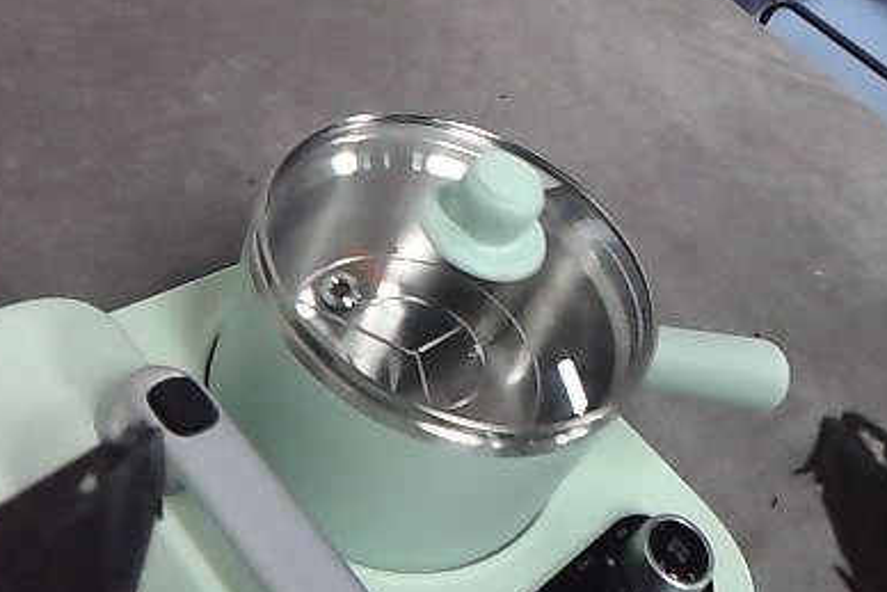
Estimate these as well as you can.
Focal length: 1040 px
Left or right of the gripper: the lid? Easy: left.
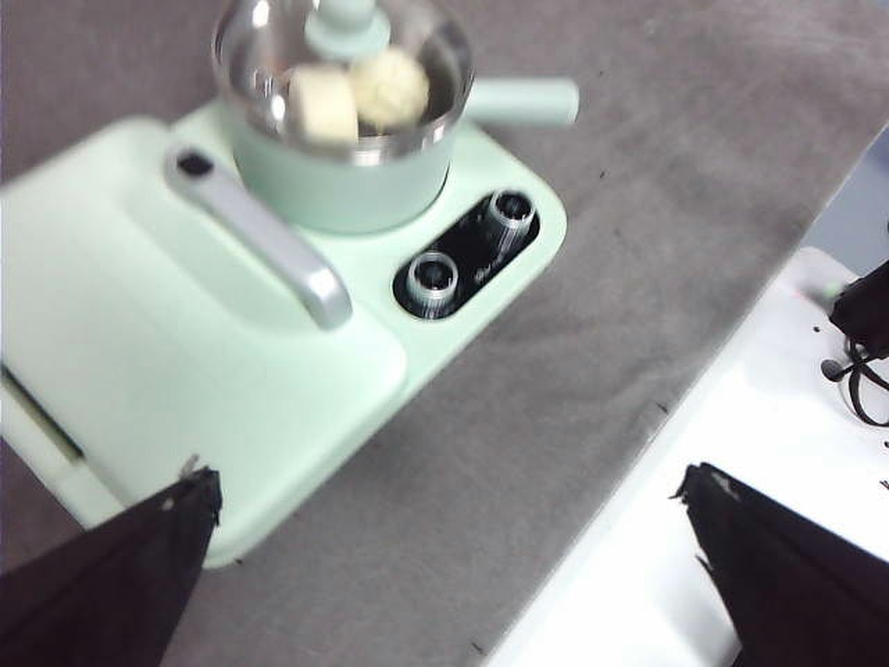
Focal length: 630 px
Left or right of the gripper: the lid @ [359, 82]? Easy: left.
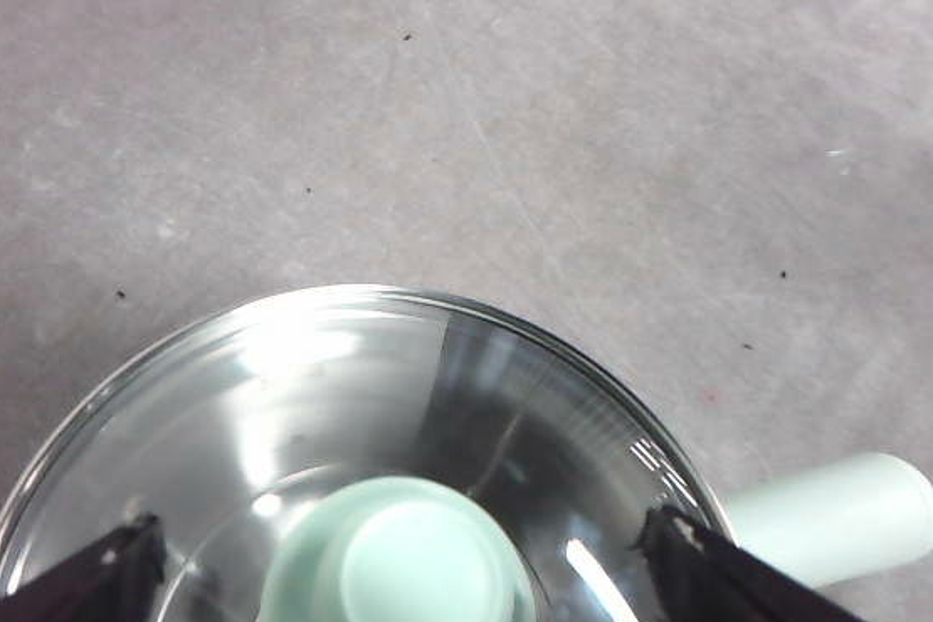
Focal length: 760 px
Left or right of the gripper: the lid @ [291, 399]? Easy: left.
